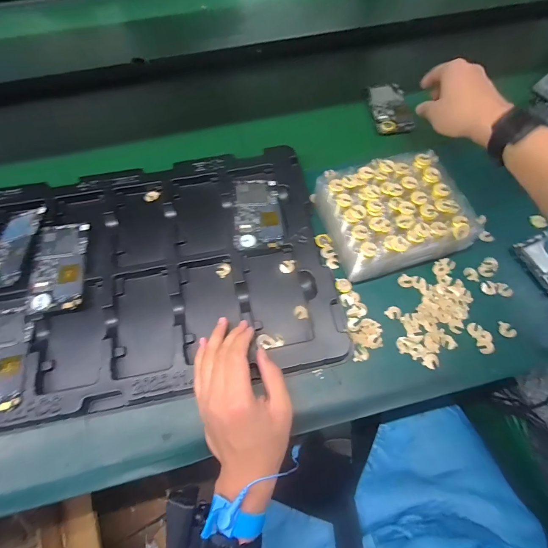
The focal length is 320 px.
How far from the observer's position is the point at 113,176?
488 millimetres

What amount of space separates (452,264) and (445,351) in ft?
0.401

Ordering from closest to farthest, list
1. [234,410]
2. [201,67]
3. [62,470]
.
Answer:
[234,410]
[62,470]
[201,67]

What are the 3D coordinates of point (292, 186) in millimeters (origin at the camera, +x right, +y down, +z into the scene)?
(28, -128, 465)

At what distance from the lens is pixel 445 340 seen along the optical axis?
39.2 centimetres

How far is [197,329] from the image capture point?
396 millimetres

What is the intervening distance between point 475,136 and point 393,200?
0.376 ft

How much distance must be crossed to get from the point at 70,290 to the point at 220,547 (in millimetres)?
326

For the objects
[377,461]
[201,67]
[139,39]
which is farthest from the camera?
[139,39]

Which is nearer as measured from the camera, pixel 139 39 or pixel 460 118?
pixel 460 118

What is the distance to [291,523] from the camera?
16.52 inches

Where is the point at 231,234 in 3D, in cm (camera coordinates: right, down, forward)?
(-5.8, -5.4, 43.3)

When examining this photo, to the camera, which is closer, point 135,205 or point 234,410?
point 234,410

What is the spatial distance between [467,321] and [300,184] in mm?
290

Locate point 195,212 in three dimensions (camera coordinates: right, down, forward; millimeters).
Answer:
(-114, -89, 461)

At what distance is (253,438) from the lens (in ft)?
0.956

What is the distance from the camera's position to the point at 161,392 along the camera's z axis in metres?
0.353

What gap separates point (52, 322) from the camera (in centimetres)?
38.9

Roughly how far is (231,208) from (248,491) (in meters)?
0.337

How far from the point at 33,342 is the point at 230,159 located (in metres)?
0.355

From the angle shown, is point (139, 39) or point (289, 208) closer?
point (289, 208)

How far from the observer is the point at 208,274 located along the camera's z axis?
42.4 centimetres

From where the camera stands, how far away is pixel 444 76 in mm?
408
